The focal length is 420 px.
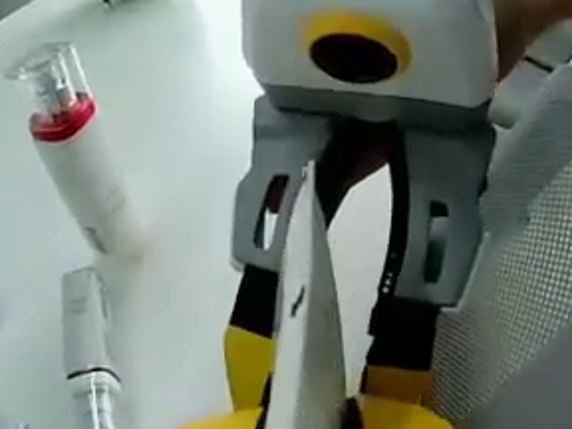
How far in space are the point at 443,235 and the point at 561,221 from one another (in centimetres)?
12.9

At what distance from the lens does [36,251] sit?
0.32m

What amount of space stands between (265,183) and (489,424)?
0.642ft

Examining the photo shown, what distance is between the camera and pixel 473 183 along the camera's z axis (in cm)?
12.9

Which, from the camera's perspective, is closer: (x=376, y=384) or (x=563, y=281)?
(x=376, y=384)

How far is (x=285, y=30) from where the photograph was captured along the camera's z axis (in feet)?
0.33

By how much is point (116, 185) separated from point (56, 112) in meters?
0.07

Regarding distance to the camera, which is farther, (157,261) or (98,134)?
(157,261)

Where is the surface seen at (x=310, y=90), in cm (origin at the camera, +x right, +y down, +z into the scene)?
(0.8, -3.8, 12.5)

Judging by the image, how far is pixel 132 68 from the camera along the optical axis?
0.56 metres

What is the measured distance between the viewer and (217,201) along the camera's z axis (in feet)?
1.15

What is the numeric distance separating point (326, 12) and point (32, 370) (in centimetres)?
29.0

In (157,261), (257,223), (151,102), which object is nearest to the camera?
(257,223)

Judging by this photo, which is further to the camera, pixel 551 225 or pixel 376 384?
pixel 551 225

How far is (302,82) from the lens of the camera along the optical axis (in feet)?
0.39

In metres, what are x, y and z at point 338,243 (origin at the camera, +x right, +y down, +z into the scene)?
(0.039, 0.021, 0.312)

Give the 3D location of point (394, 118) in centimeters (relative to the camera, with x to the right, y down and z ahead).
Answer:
(3.6, -3.2, 13.5)

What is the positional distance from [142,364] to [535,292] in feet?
0.82

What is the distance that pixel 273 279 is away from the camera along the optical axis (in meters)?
0.15

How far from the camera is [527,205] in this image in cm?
23.4

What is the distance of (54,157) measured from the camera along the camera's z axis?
23.1 cm

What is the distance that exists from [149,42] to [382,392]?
0.66m

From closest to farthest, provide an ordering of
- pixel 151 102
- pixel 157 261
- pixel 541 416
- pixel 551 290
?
pixel 541 416 < pixel 551 290 < pixel 157 261 < pixel 151 102
